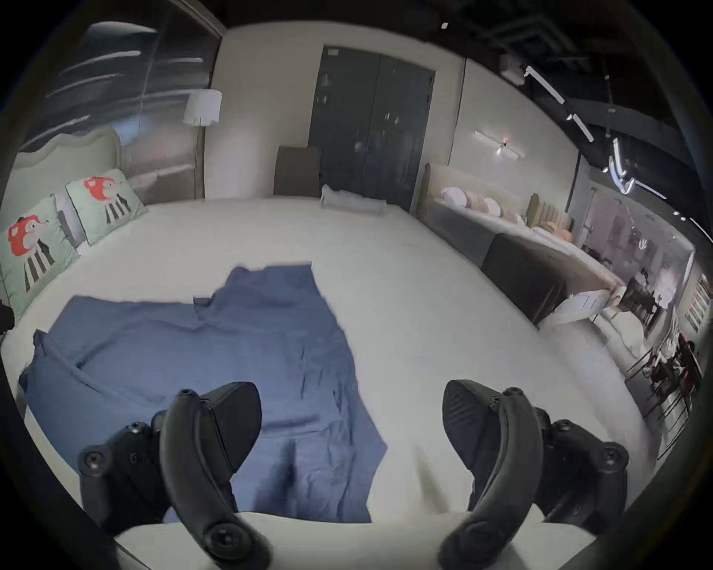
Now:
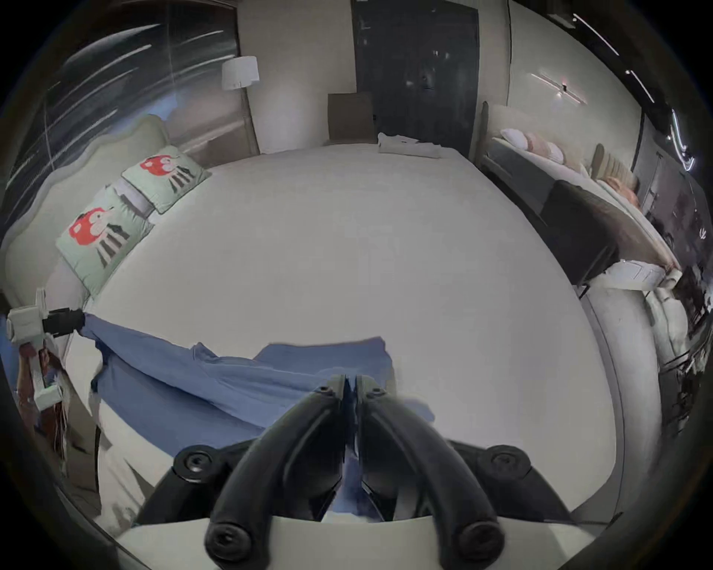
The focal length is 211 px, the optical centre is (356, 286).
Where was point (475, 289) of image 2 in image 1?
[442, 363]
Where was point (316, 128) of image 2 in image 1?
[263, 182]
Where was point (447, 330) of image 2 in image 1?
[415, 429]
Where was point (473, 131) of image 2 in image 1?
[413, 194]
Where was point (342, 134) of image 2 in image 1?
[287, 189]
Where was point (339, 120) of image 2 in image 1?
[286, 174]
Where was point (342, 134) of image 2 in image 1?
[287, 188]
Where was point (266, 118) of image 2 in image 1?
[217, 163]
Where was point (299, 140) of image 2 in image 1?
[245, 192]
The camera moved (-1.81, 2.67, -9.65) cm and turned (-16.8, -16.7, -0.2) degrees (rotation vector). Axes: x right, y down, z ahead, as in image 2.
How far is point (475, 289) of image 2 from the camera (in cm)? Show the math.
In image 1: (442, 363)
Lens distortion: too large to triangulate
Depth ≈ 32.9 cm
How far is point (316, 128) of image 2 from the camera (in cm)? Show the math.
In image 1: (263, 182)
Lens distortion: too large to triangulate
Depth ≈ 206.5 cm
